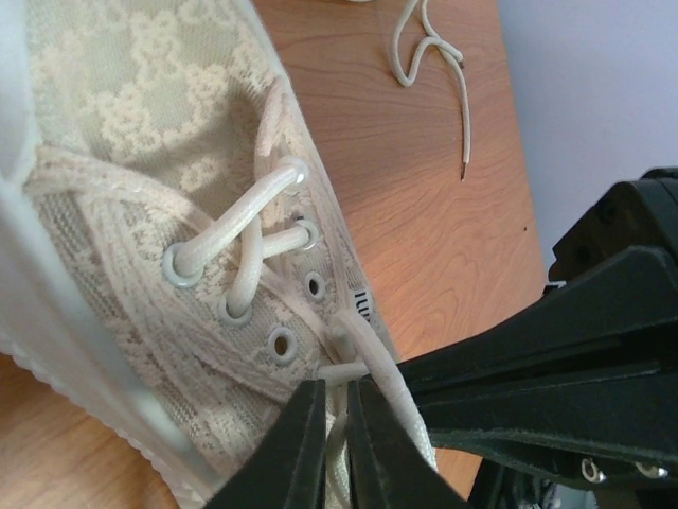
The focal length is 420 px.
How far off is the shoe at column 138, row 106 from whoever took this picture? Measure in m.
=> 0.090
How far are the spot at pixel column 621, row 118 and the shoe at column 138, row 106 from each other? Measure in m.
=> 0.668
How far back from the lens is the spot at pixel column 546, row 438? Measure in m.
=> 0.085
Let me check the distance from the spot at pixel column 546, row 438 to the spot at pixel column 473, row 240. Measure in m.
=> 0.303
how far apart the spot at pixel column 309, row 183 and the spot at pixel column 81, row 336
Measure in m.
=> 0.070
